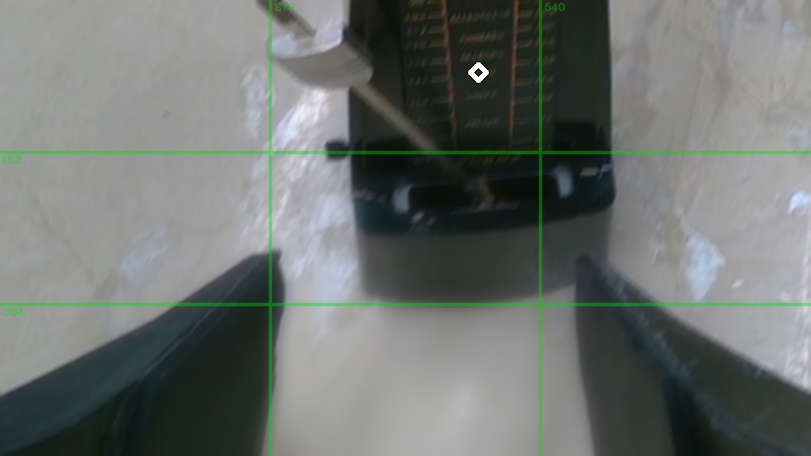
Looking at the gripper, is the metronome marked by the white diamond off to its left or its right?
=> right
